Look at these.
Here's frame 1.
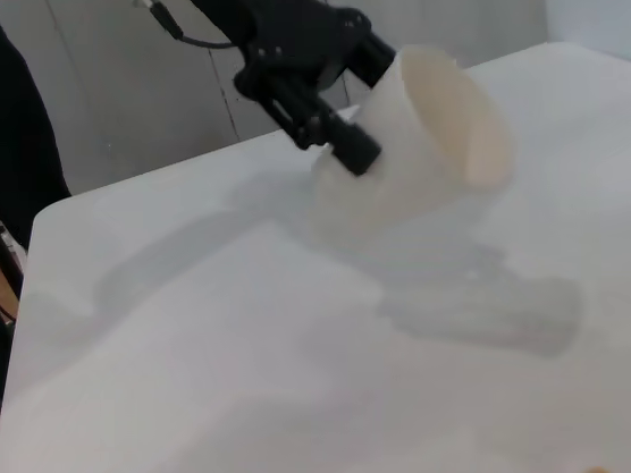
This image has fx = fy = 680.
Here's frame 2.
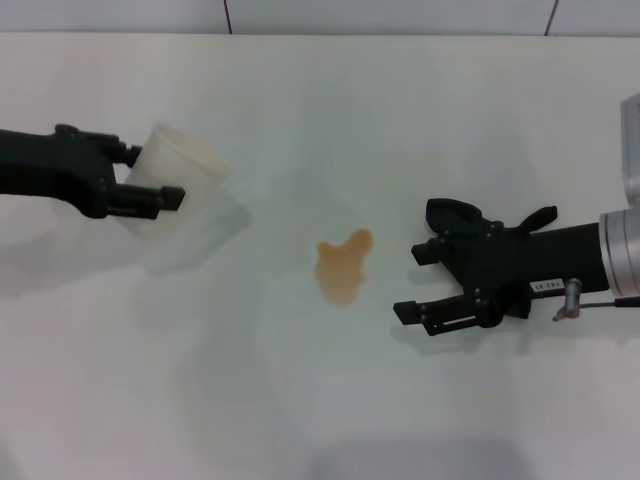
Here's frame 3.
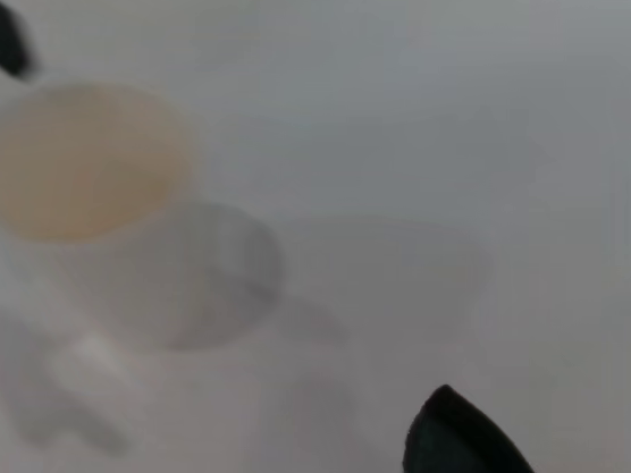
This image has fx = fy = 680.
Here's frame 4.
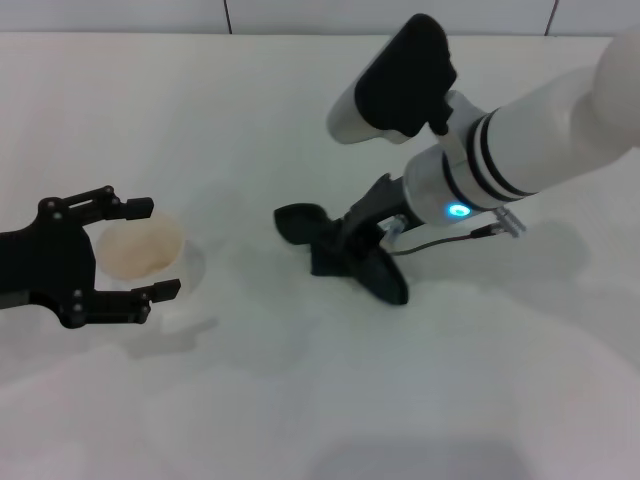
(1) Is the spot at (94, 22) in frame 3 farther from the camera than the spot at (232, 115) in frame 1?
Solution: No.
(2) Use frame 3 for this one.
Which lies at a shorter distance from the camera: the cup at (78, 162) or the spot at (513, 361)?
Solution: The spot at (513, 361).
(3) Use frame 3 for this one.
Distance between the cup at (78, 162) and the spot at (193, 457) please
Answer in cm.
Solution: 16.6 centimetres.
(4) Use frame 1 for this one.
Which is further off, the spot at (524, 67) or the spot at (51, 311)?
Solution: The spot at (524, 67).
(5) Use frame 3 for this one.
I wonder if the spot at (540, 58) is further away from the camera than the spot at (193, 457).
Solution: Yes.
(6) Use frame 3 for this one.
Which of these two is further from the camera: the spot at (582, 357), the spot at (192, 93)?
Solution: The spot at (192, 93).
